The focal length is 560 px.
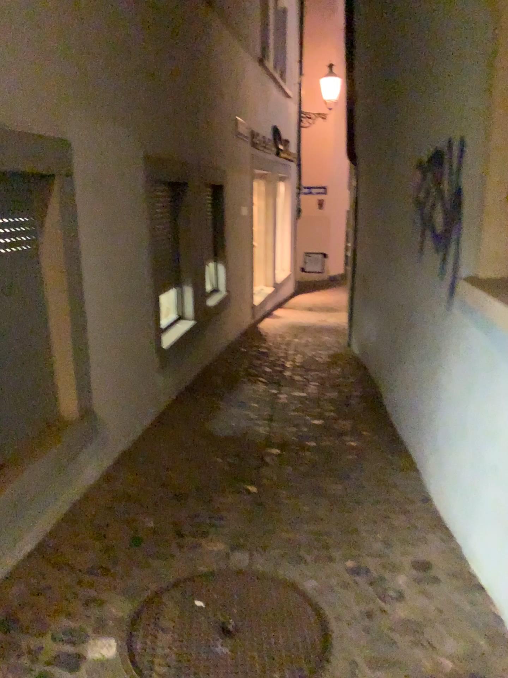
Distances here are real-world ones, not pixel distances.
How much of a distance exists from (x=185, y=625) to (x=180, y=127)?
335 centimetres

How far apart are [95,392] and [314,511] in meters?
1.26

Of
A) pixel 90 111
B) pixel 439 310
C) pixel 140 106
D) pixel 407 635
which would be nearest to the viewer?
pixel 407 635

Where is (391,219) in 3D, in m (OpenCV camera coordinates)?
(1.12, -0.90, 4.51)

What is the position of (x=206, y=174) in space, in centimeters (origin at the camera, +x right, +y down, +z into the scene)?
(-41, -138, 493)

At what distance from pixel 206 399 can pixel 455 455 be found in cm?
228

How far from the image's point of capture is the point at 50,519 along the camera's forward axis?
2.42 m

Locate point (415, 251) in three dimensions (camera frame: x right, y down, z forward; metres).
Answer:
(1.06, -0.52, 3.64)

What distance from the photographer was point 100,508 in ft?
8.93

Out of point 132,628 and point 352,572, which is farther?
point 352,572

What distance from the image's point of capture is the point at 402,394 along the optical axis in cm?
394

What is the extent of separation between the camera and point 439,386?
2922 mm

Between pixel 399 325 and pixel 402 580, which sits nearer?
pixel 402 580

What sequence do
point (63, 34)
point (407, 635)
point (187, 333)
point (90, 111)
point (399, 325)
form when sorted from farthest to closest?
point (187, 333)
point (399, 325)
point (90, 111)
point (63, 34)
point (407, 635)

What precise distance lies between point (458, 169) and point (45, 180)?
6.19 feet

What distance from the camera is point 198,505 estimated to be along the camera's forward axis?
9.21ft

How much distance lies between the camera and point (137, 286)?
11.1 feet

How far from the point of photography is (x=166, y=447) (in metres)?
3.48

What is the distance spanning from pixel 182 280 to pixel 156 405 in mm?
1032

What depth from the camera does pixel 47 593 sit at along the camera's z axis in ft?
6.89

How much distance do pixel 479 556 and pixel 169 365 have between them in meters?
2.46

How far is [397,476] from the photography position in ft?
10.2

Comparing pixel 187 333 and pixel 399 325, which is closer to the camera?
pixel 399 325
